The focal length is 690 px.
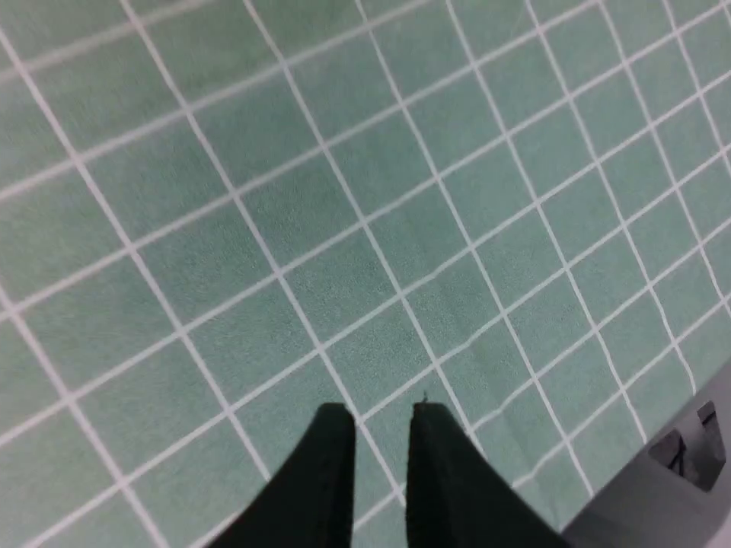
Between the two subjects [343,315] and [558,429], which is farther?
[558,429]

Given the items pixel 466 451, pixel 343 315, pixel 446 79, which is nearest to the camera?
pixel 466 451

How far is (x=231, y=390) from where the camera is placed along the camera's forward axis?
0.943ft

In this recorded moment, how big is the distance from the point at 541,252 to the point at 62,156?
9.08 inches

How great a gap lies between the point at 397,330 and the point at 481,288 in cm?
5.2

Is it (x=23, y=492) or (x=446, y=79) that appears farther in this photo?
(x=446, y=79)

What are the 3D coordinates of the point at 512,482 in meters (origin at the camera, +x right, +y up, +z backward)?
(0.075, -0.106, -0.349)

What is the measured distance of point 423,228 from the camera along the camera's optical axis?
1.084 feet

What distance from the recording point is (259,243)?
0.295 m

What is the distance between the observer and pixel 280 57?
0.997 ft

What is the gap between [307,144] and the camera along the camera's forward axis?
30.7 centimetres

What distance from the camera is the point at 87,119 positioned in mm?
270

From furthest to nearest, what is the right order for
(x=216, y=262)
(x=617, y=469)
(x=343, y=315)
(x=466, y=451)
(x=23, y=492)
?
(x=617, y=469) > (x=343, y=315) > (x=216, y=262) > (x=23, y=492) > (x=466, y=451)

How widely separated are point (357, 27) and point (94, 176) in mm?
137

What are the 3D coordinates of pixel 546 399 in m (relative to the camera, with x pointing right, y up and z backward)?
(0.095, -0.066, -0.360)

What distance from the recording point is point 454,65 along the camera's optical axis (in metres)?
0.341

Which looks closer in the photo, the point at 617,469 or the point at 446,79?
the point at 446,79

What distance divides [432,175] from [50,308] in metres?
0.178

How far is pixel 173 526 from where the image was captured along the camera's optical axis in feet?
0.903

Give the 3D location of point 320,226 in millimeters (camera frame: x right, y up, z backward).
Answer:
(-20, 21, -308)

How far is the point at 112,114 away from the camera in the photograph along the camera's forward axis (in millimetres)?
273

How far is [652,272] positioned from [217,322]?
0.251 m

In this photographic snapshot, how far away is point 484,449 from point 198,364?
150 mm
